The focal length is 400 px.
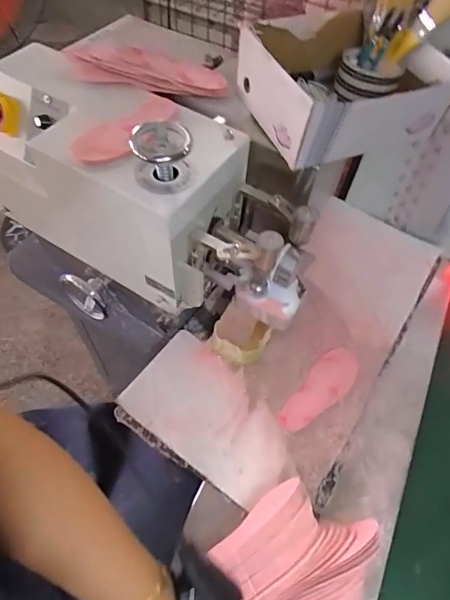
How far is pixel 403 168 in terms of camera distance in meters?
0.687

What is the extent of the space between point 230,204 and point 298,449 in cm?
35.4

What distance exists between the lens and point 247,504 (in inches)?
20.74

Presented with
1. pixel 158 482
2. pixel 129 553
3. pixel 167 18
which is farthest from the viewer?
pixel 167 18

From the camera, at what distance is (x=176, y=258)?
1.677ft

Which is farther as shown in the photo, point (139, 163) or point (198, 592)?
point (139, 163)

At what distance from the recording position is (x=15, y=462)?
0.335 metres

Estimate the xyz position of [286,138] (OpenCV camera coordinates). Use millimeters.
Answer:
(75, -198, 488)

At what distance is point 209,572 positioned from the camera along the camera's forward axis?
377 mm

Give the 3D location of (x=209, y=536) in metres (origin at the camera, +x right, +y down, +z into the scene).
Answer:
(-0.019, 0.288, 0.504)

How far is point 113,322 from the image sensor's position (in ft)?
2.304

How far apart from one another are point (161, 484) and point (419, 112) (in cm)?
57.9

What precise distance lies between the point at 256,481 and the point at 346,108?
0.470 metres

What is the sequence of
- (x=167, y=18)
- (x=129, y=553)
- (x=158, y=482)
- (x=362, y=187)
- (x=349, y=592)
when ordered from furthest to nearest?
(x=167, y=18), (x=362, y=187), (x=158, y=482), (x=349, y=592), (x=129, y=553)

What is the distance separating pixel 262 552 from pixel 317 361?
0.893 ft

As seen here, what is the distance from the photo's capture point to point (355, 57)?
542 millimetres

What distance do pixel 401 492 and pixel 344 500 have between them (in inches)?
3.23

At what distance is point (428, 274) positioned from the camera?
2.364 feet

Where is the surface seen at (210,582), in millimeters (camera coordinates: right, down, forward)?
(-13, 252, 371)

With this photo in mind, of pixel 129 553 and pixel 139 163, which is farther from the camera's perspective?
pixel 139 163

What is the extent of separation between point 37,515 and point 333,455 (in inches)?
15.05

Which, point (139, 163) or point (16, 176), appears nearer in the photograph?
point (139, 163)

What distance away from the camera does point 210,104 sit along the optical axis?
545 mm
